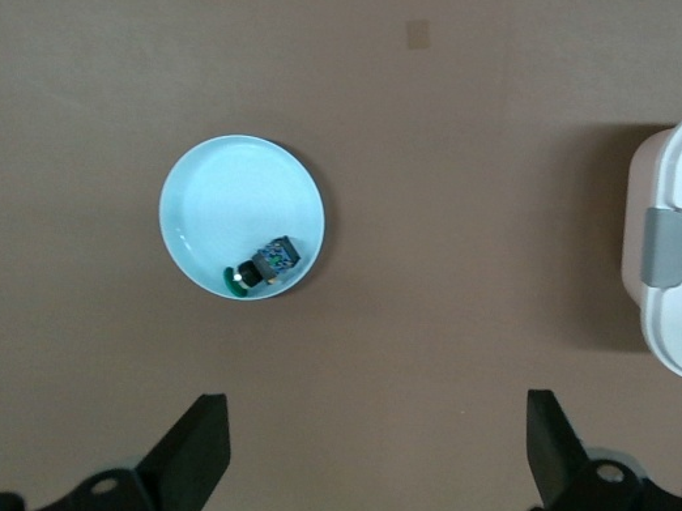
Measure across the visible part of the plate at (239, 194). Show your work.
Real size: about 18.9 cm
Edge pixels: (160, 217), (324, 217)
Size in the image = 324 - 160 = 164 px
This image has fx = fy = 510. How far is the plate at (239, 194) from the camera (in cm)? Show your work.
Depth = focal length * real size / size in the image = 510 * 18.9 / 164 = 58.8 cm
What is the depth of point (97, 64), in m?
0.565
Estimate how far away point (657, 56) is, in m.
0.530
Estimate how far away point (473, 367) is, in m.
0.593
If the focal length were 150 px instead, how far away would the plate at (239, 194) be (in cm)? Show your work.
Depth = focal length * real size / size in the image = 150 * 18.9 / 164 = 17.3 cm
